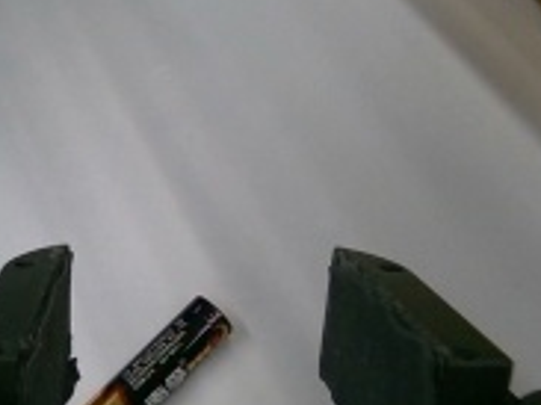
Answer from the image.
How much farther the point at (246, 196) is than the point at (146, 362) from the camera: 0.04 meters.
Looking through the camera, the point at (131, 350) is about 0.18 meters away.
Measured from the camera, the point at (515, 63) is 0.23 meters away.
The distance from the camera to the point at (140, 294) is 0.19 meters.
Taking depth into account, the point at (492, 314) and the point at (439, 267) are 0.02 meters apart.
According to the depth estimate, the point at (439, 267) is 0.19 meters from the camera.
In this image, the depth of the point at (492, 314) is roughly 0.19 meters.
